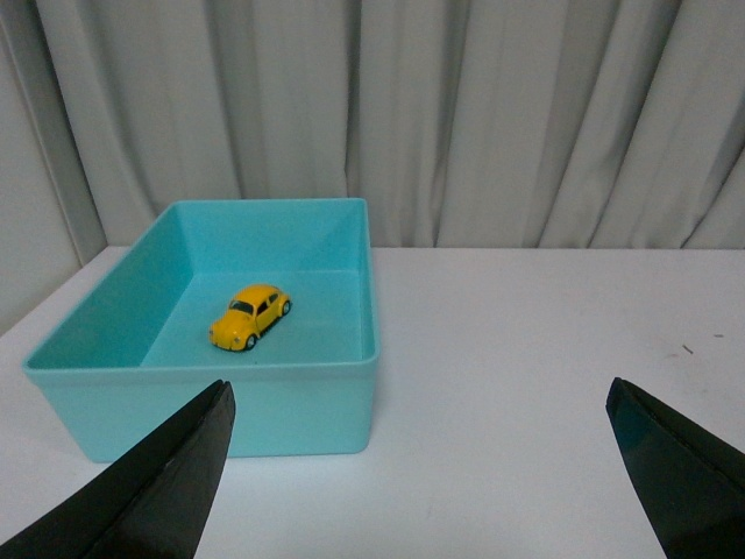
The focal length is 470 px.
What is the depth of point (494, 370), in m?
0.48
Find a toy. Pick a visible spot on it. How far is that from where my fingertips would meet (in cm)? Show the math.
Where the fingertips would meet: at (412, 384), depth ~ 10.2 cm
Toy: at (252, 316), depth ~ 47.5 cm
Ahead = object depth - fingertip depth = 47.5 - 10.2 = 37.3 cm
Right of the fingertips ~ -13.2 cm
Down from the fingertips ~ 0.9 cm
Total distance = sqrt(ahead**2 + right**2 + down**2) = sqrt(37.3**2 + (-13.2)**2 + 0.9**2) = 39.6 cm
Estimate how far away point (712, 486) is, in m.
0.07
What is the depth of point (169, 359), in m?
0.47
